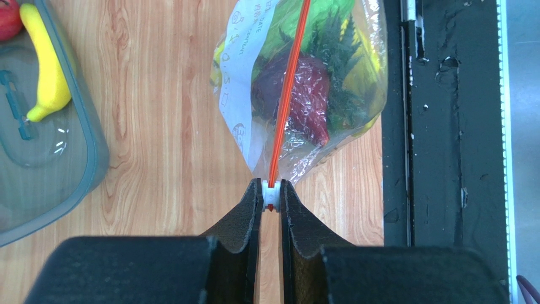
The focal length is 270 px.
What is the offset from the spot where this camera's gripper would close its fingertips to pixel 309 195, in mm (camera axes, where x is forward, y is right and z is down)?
(219, 49, 36)

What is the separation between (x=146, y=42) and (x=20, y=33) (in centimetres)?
18.3

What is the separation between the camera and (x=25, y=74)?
0.387 meters

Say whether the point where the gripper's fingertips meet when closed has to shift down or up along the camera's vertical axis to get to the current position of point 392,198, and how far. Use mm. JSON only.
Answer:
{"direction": "down", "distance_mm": 40}

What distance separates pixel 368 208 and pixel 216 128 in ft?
0.763

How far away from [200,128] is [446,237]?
360mm

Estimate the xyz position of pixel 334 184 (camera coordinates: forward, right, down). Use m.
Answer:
(0.368, 0.082, 0.040)

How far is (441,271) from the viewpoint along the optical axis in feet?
0.102

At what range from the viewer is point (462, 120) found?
14.19 inches

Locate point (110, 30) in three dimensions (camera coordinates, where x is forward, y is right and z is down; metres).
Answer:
(0.387, -0.233, -0.177)

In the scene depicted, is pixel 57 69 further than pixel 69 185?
No

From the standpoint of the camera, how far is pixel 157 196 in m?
0.375

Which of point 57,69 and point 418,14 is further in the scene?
point 418,14

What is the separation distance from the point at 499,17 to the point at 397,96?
0.555 feet

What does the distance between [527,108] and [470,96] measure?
7.7cm

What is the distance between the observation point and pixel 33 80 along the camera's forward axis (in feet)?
1.266

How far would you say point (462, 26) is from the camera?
36.5 cm

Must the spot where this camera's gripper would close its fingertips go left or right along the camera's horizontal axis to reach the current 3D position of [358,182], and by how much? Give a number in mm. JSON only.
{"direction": "right", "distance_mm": 114}

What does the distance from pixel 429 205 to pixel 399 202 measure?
1.49 inches

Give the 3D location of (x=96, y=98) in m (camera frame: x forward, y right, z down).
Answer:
(0.384, -0.251, -0.080)

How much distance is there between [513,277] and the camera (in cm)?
35.1

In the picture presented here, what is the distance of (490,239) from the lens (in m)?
0.353

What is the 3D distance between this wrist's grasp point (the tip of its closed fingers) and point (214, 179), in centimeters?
23.8

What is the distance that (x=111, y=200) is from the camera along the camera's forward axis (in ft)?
1.237
